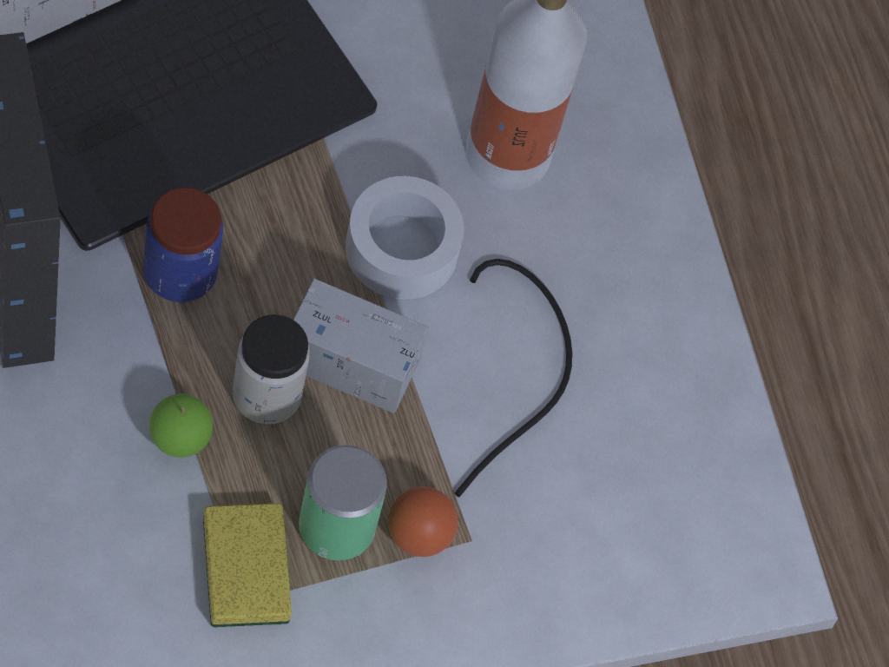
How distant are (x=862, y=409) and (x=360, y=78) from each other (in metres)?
0.973

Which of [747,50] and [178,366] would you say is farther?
[747,50]

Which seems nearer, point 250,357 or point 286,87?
point 250,357

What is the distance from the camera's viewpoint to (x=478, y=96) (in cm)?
338.4

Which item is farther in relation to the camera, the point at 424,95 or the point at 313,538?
the point at 424,95

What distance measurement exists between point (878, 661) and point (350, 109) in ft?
3.363

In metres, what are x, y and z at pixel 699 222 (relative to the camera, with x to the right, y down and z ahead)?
(0.259, -0.112, 3.469)

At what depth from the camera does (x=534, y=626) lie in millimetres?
3247

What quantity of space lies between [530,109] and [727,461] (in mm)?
395

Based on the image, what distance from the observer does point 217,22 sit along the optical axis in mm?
3493

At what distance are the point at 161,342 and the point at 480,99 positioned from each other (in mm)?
395

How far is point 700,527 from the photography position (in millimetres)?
3315

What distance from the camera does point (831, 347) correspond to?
4202mm

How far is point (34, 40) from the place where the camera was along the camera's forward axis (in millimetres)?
3449

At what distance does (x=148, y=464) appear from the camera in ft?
10.744

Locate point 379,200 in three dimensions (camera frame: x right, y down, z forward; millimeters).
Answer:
(-64, -132, 3379)

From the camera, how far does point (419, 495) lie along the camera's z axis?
322.3 centimetres
